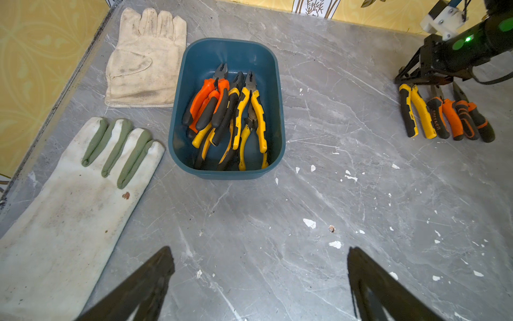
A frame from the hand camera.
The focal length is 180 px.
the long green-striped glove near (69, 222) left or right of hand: Left
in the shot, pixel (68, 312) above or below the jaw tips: Below
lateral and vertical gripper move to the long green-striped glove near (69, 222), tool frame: Left by 25 cm and down by 10 cm
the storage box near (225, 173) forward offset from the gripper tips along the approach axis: 14 cm
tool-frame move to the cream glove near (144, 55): Left by 23 cm, up by 9 cm and forward by 35 cm
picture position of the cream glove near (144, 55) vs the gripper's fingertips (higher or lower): Higher
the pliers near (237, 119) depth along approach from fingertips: 23 cm
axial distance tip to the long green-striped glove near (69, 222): 11 cm
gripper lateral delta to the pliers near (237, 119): Left by 3 cm
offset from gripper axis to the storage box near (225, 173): Left by 4 cm and down by 4 cm
